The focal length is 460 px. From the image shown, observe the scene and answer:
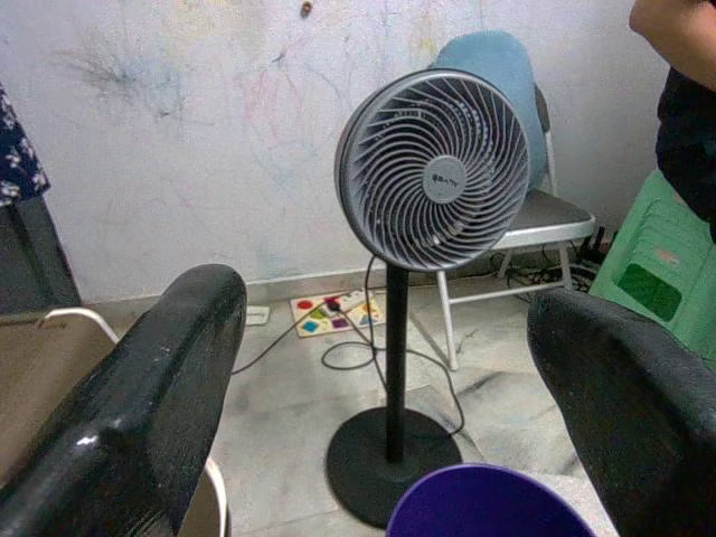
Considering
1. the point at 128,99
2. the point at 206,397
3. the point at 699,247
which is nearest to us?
the point at 206,397

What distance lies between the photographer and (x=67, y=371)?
262 mm

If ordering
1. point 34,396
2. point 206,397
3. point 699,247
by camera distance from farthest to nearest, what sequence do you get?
point 699,247
point 34,396
point 206,397

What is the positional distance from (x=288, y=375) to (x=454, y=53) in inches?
37.29

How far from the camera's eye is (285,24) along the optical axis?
1.125 m

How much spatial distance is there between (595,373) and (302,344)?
4.050ft

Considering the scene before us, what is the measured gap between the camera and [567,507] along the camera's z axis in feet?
1.874

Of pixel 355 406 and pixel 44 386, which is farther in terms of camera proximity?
pixel 355 406

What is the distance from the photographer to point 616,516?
0.239 feet

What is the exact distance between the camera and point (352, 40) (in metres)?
1.179

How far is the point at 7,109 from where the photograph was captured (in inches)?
33.83

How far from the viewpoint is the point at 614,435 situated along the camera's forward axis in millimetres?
72

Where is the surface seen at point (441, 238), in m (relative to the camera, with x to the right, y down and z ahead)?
(0.108, -0.043, 0.610)

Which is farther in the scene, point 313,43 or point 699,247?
point 313,43

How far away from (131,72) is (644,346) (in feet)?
4.210

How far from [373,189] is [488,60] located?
824 millimetres

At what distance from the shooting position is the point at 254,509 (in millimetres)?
868

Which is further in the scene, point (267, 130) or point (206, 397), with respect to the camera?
point (267, 130)

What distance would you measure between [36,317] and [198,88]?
101.0cm

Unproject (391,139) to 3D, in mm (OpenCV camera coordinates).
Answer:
(37, -161, 554)

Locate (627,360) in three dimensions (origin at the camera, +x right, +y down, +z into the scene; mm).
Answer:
(41, 14, 69)

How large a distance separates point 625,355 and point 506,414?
109.6cm

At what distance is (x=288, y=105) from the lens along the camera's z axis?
3.973ft
